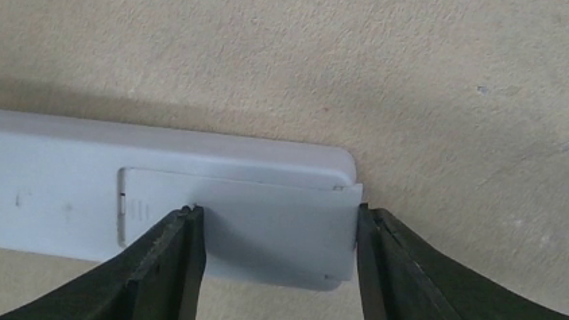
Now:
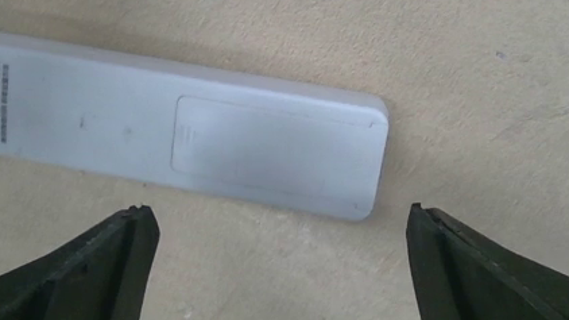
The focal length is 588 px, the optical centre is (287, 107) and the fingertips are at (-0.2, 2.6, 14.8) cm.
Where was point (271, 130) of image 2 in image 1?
[227, 199]
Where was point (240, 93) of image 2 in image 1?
[187, 161]
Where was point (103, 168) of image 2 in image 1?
[45, 248]
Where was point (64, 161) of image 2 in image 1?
[2, 243]
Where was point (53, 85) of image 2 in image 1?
out of view
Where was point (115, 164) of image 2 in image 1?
[58, 243]
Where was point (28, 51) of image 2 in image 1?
out of view
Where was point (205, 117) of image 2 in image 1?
[152, 188]
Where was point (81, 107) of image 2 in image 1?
[15, 184]
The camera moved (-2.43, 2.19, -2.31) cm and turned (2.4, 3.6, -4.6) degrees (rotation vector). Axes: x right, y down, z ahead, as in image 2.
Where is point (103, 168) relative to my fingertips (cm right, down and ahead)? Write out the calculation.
Match in image 1: (45, 248)
Lens distortion: small
Corrected for the turn = (45, 248) rotated by (-2.4, -3.6, 4.6) degrees = (-14, 257)
Shift in x = -14 − 103 = -117 px
Pixels from centre = -14 − 287 = -301 px
Depth = (focal length × move right − pixels from centre × move ahead) / shift = (588 × (-2.43) − (-301) × (-2.31)) / (-117) = (-1428.84 − 695.31) / (-117) = -2124.15 / (-117) = 18.2 cm
Right of the camera = (x − centre x) × depth / focal length = (103 − 287) × 18.2 / 588 = -5.7 cm
Down from the camera = (y − centre y) × depth / focal length = (168 − 107) × 18.2 / 588 = 1.9 cm
From the fingertips = (right, down, depth) − fingertips = (-5.7, 1.9, 18.2) − (-0.2, 2.6, 14.8) = (-5.5, -0.7, 3.4) cm
Between the fingers? no
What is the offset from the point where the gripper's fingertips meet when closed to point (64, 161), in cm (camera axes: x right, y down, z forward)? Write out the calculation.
Match in image 1: (2, 243)
Lens distortion: small
Corrected for the turn = (2, 243) rotated by (-2.4, -3.6, 4.6) degrees = (-60, 248)
Shift in x = -60 − 64 = -124 px
Pixels from centre = -60 − 287 = -347 px
Depth = (focal length × move right − pixels from centre × move ahead) / shift = (588 × (-2.43) − (-347) × (-2.31)) / (-124) = (-1428.84 − 801.57) / (-124) = -2230.41 / (-124) = 18.0 cm
Right of the camera = (x − centre x) × depth / focal length = (64 − 287) × 18.0 / 588 = -6.8 cm
Down from the camera = (y − centre y) × depth / focal length = (161 − 107) × 18.0 / 588 = 1.7 cm
From the fingertips = (right, down, depth) − fingertips = (-6.8, 1.7, 18.0) − (-0.2, 2.6, 14.8) = (-6.6, -0.9, 3.2) cm
Between the fingers? no
